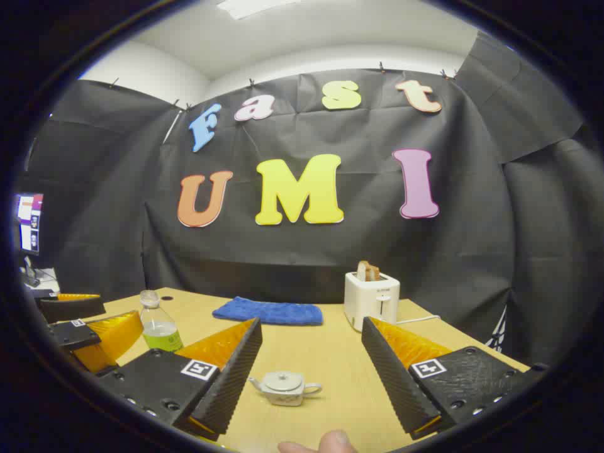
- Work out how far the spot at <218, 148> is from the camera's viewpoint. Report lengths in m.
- around 0.935 metres
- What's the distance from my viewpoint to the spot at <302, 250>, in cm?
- around 75.8 centimetres
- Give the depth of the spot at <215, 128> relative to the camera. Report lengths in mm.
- around 971 millimetres
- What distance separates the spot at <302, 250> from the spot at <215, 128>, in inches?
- around 36.9 inches
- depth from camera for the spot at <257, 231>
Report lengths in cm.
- around 80.8 centimetres
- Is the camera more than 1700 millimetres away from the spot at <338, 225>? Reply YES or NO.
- NO
